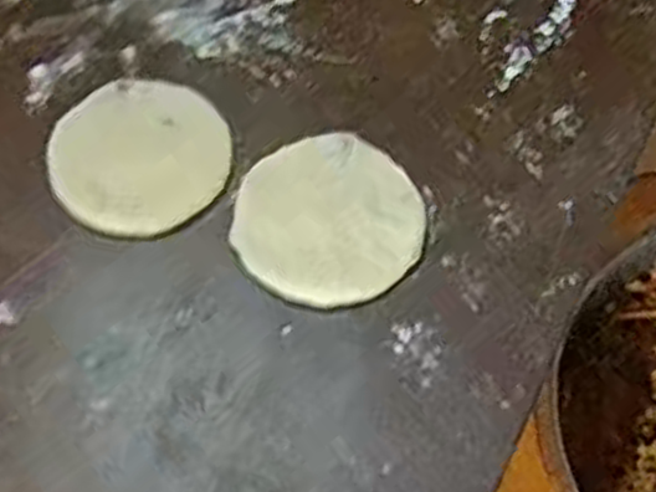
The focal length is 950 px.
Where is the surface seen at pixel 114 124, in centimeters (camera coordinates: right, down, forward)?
(-12.1, -6.7, 54.7)

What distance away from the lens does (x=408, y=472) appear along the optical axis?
44.1cm

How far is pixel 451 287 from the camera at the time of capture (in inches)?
19.45

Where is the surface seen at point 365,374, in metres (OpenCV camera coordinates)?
(0.019, 0.065, 0.471)

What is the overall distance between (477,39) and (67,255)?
0.28 meters

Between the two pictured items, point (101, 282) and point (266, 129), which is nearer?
point (101, 282)

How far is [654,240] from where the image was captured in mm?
626

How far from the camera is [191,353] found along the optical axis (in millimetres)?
479

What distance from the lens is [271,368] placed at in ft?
1.55

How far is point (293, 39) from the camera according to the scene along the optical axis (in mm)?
599

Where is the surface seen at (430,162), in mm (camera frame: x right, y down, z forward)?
(58, -46, 545)

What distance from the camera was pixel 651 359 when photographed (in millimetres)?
625

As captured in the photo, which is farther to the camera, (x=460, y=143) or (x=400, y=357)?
(x=460, y=143)

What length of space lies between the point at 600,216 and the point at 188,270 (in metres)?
0.23

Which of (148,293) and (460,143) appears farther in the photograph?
(460,143)

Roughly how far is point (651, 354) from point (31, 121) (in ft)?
1.37

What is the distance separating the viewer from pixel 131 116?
0.55 m

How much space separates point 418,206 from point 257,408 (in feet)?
0.46

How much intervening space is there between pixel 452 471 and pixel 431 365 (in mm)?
57

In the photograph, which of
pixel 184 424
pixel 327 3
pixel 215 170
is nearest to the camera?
pixel 184 424

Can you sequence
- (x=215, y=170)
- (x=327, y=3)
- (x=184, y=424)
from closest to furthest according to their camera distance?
(x=184, y=424) → (x=215, y=170) → (x=327, y=3)

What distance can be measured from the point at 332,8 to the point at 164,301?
9.04 inches

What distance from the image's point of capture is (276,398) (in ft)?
1.52
